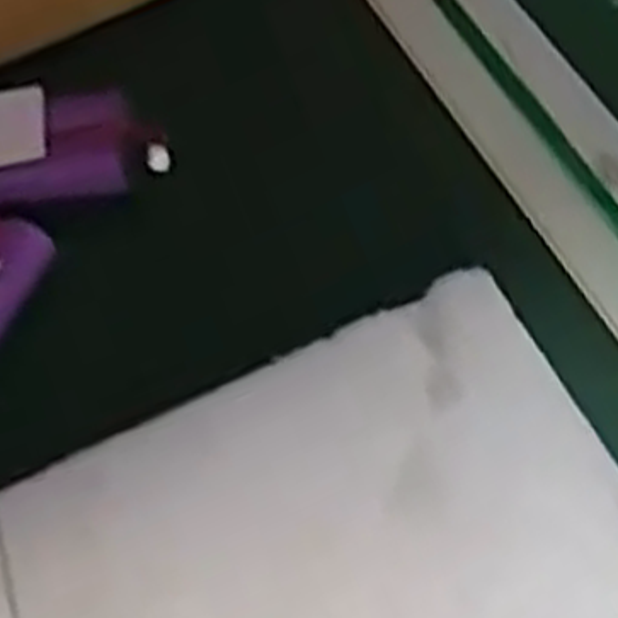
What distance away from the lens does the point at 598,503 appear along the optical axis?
0.314m

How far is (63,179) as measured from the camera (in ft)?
1.330

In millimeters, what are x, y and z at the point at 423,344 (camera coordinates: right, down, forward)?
(30, 9, 354)

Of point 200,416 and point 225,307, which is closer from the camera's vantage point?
point 200,416

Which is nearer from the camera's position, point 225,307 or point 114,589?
point 114,589

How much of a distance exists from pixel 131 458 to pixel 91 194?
9.9 cm

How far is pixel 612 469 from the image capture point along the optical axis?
317 mm

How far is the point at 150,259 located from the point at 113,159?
39 mm

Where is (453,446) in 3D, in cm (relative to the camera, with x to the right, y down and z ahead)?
(3.5, 3.4, 33.2)

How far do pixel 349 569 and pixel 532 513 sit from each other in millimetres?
44

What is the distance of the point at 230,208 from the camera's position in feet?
1.428

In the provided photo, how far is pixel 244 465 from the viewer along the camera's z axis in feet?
1.106

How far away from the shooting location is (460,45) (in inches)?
17.28

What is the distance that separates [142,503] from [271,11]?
0.645ft

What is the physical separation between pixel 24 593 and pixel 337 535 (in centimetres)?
7.4

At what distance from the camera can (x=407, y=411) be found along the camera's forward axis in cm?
34.0

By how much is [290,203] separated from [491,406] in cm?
12.5

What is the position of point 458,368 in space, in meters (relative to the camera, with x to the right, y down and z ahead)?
(0.039, 0.015, 0.350)

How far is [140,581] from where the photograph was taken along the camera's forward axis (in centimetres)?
32.6

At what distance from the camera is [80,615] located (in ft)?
1.061
